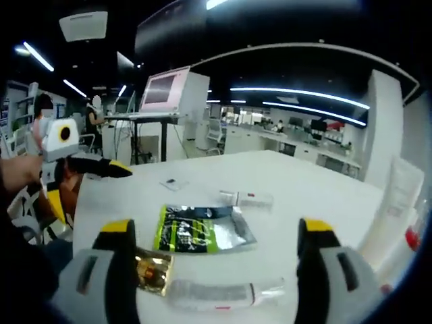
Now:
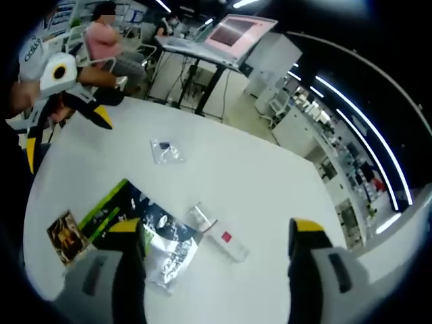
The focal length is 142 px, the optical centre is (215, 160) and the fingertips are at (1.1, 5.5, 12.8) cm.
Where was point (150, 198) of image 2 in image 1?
[190, 206]
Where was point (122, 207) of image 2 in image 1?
[177, 219]
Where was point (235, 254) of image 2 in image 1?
[265, 200]
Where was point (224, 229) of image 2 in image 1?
[246, 192]
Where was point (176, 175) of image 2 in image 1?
[193, 189]
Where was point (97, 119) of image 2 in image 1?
[115, 171]
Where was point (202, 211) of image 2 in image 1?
[226, 192]
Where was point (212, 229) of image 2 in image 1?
[239, 196]
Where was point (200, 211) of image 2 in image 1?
[225, 193]
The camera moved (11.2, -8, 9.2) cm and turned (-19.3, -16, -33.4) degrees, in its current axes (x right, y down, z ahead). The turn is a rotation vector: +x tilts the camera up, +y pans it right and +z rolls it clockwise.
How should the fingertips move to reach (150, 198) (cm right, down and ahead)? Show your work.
In image 1: (190, 206)
Lens distortion: small
With the camera's turn undone = (190, 206) rotated by (19.3, 16, 33.4) degrees = (222, 150)
Parallax in x = 222 - 150 = 72 px
Pixels from centre = 222 - 215 = 7 px
Depth = (focal length * move right - pixels from centre * move ahead) / parallax = (142 * 11.2 - 7 * 9.2) / 72 = (1590.4 - 64.4) / 72 = 1526 / 72 = 21.2 cm
Right of the camera ~ -10.7 cm
Down from the camera ~ 6.4 cm
From the fingertips = (right, down, depth) - fingertips = (-10.7, 6.4, 21.2) - (1.1, 5.5, 12.8) = (-11.8, 0.9, 8.4) cm
Between the fingers? no
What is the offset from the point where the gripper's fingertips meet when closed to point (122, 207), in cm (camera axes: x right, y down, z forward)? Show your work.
In image 1: (177, 219)
Lens distortion: too large to triangulate
Depth ~ 16.8 cm
Right of the camera ~ -13.6 cm
Down from the camera ~ 7.0 cm
From the fingertips = (right, down, depth) - fingertips = (-13.6, 7.0, 16.8) - (1.1, 5.5, 12.8) = (-14.7, 1.5, 4.0) cm
Between the fingers? no
